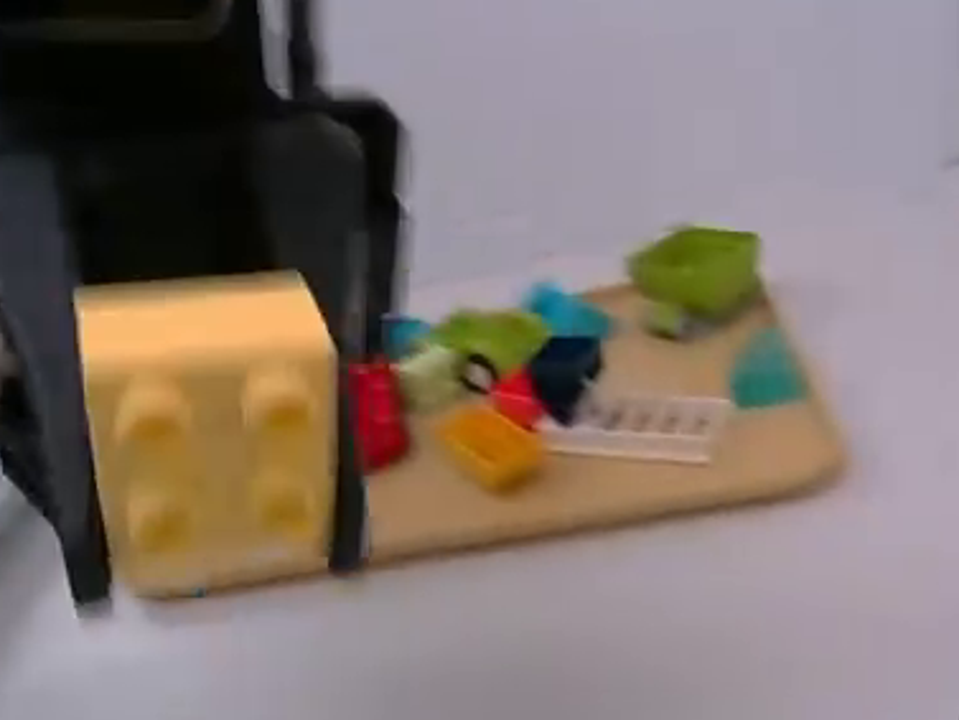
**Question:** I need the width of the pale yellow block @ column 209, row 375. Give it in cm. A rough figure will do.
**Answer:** Approx. 3 cm

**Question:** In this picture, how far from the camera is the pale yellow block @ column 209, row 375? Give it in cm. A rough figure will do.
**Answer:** Approx. 13 cm

